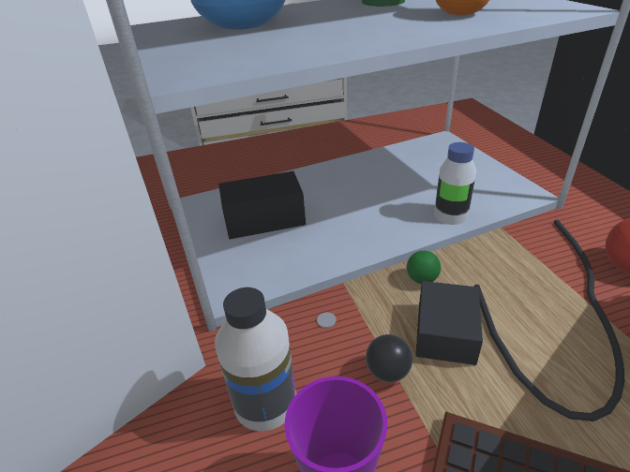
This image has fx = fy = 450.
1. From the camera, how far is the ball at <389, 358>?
about 38.9 centimeters
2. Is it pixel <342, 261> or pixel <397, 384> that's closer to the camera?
pixel <397, 384>
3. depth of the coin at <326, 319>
about 47.7 centimeters
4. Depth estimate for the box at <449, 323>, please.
about 41.8 centimeters
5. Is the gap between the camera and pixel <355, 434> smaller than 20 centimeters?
no
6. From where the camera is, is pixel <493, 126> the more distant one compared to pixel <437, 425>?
yes
